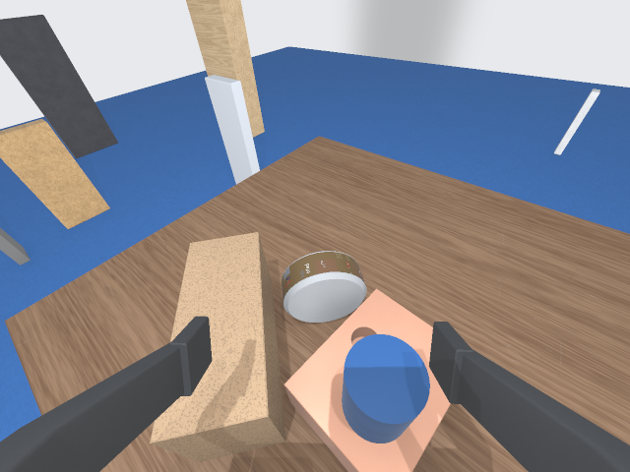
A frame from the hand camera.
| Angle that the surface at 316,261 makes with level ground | 6 deg |
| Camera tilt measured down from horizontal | 45 deg |
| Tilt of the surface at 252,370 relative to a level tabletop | 0 deg |
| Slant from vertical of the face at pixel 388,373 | 90 deg |
